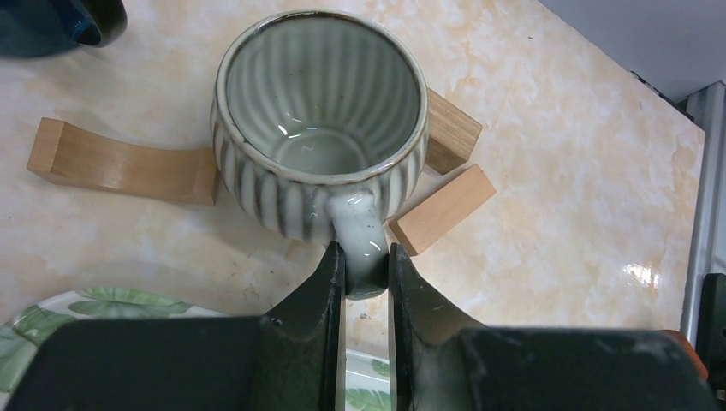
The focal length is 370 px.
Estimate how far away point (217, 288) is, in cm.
19.3
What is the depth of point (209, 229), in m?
0.20
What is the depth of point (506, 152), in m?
0.28
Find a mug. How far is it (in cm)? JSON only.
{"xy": [318, 122], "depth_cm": 19.7}
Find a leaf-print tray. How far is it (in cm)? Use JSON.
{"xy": [104, 301], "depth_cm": 16.5}
